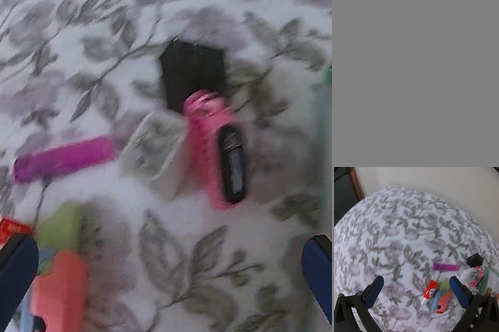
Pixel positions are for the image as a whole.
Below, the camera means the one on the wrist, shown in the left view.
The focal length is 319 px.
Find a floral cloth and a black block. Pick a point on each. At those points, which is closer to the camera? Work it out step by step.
Floral cloth: at (110, 37), depth ≈ 28.4 cm
Black block: at (193, 74), depth ≈ 18.7 cm
Depths: 18.7 < 28.4
Answer: black block
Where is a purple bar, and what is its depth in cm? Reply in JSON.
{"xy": [62, 159], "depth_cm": 22.3}
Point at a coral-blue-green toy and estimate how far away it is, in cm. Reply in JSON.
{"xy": [57, 287], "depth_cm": 16.8}
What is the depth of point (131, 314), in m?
0.17
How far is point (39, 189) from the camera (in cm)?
22.5
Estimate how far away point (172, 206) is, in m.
0.20
